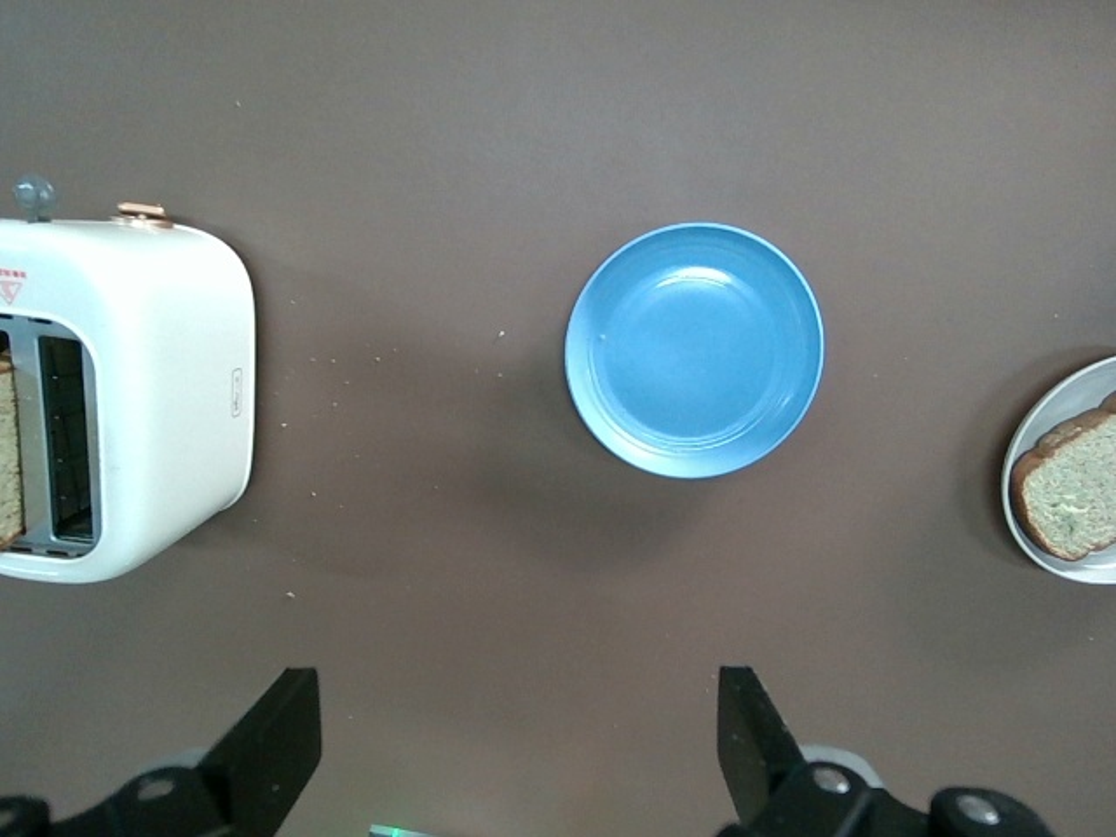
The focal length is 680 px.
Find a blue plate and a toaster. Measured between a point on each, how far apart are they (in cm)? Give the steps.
Blue plate: at (693, 351), depth ≈ 53.9 cm
Toaster: at (147, 400), depth ≈ 40.6 cm
Gap across the image ≈ 35.8 cm
Depth gap = 53.9 - 40.6 = 13.3 cm
Total distance = √(gap across the image² + depth gap²) = √(35.8² + 13.3²) = 38.2 cm
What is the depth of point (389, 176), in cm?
51.4
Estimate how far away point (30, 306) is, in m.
0.379
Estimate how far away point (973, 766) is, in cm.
63.9
